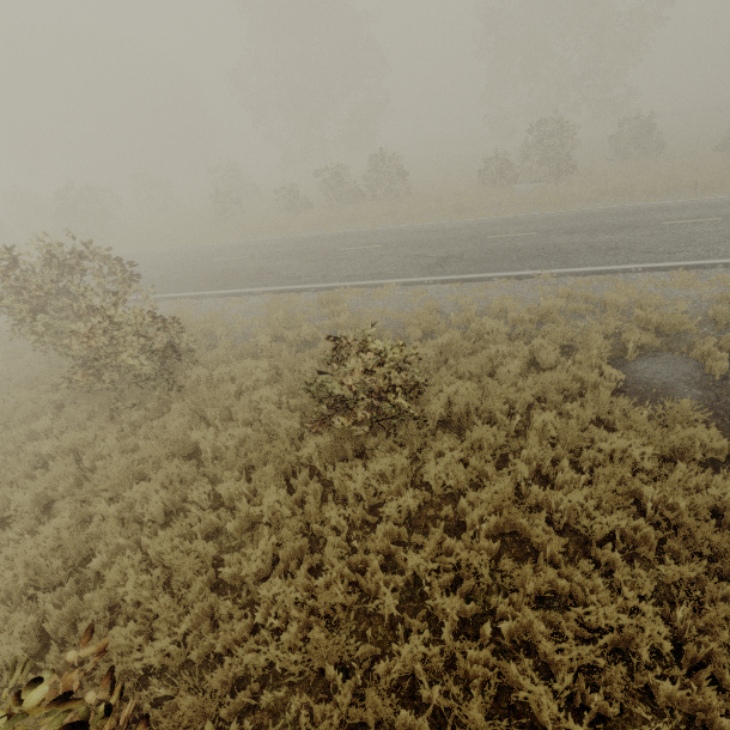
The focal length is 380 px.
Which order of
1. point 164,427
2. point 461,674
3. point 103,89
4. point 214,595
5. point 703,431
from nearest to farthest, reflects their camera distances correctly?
point 461,674 → point 214,595 → point 703,431 → point 164,427 → point 103,89

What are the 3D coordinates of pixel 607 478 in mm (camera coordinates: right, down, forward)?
(3358, 1573, 5338)

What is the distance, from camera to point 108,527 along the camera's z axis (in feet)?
17.4

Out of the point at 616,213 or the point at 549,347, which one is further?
the point at 616,213

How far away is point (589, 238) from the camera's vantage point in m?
13.2

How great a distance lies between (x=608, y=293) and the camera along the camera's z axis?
903 centimetres

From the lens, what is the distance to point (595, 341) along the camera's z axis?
769cm

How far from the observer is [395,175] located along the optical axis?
81.1 ft

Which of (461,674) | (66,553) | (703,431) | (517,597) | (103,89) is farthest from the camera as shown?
(103,89)

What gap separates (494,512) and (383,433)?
81.0 inches

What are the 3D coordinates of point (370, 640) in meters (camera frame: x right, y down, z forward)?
(0.06, 3.07, 4.22)

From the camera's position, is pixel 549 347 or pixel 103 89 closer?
pixel 549 347

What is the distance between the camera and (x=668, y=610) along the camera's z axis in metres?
4.03

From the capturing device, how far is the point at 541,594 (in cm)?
443

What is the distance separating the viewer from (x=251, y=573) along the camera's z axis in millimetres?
4825

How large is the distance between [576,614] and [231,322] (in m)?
10.7

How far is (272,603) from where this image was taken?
457 centimetres

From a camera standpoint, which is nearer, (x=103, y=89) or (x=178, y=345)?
(x=178, y=345)

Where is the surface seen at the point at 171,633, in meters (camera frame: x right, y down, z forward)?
(-2.21, 3.07, 4.30)
